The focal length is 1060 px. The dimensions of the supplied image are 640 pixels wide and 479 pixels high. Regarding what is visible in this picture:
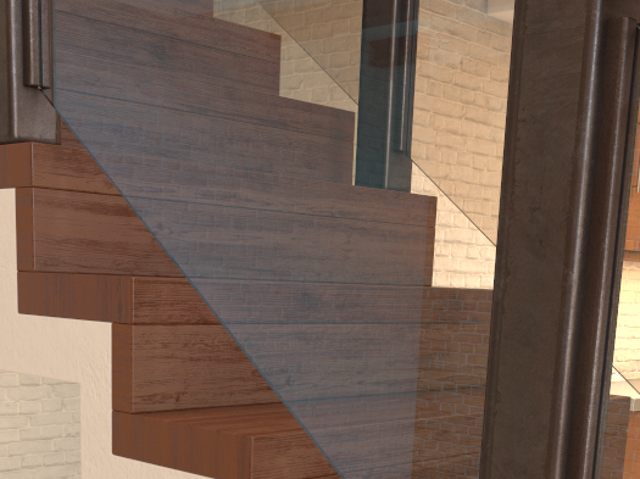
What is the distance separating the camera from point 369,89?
4.21 feet

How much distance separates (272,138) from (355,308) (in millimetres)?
250

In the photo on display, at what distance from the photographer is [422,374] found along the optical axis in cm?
120

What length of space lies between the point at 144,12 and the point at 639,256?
2.71 ft

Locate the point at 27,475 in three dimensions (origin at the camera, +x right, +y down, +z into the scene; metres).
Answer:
(-1.57, 1.23, 5.56)

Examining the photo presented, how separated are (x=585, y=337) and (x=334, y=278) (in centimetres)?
36

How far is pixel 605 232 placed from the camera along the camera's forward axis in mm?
1044

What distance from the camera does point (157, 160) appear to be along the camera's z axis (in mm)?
1547

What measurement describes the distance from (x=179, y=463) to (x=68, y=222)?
49cm

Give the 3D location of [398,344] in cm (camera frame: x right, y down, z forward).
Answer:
(9, 12, 123)

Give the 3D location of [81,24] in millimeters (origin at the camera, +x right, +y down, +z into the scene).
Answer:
(-347, -300, 1681)

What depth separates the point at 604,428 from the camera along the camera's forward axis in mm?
1042

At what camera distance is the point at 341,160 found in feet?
4.29

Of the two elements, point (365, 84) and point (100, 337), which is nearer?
point (365, 84)

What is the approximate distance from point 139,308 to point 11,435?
4.32 m

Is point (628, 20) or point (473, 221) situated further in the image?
point (473, 221)

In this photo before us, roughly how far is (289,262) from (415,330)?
216 mm

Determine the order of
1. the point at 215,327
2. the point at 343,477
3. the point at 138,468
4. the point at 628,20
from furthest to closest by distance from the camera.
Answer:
1. the point at 215,327
2. the point at 138,468
3. the point at 343,477
4. the point at 628,20

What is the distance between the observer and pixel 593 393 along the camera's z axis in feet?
3.41

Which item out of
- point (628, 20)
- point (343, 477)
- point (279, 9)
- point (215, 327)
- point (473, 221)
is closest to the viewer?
point (628, 20)

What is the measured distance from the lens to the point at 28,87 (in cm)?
176

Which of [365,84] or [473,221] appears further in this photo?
[365,84]

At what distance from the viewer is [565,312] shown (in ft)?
3.42
